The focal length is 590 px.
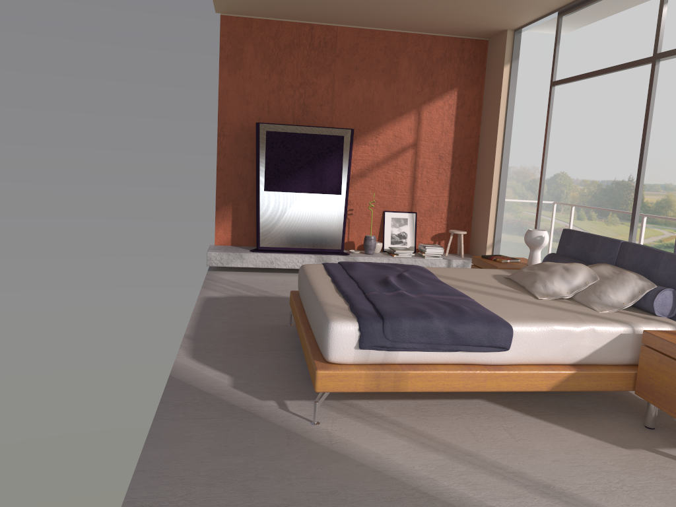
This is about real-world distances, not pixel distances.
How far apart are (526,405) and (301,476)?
1.65 m

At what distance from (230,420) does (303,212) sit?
4349 mm

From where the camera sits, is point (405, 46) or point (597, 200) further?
point (597, 200)

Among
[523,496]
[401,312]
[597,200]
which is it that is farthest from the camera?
[597,200]

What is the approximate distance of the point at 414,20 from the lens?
6999 mm

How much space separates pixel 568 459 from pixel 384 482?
101cm

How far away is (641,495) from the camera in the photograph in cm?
266

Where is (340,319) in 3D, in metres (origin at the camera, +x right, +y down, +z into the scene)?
(0.02, 0.37, 3.24)

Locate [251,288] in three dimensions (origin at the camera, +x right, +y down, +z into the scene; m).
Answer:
(-0.95, 0.38, 6.47)

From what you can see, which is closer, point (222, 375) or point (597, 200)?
point (222, 375)

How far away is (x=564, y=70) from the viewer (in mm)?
22547

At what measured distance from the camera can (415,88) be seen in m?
7.71

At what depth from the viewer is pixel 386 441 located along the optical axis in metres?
3.03

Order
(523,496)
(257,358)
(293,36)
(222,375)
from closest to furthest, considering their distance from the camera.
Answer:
(523,496) < (222,375) < (257,358) < (293,36)

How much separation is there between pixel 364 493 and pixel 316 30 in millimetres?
6231

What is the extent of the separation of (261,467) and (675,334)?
7.86ft

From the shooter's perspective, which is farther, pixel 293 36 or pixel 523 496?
pixel 293 36

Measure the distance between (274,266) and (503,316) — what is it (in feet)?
13.6

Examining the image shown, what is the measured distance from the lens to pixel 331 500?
2477mm

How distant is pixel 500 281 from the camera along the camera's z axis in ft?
15.1

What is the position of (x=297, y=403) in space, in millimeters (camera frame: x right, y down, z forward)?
(-240, 884, 3461)

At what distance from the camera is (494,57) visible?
7.56 metres

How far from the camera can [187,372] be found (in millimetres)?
3845
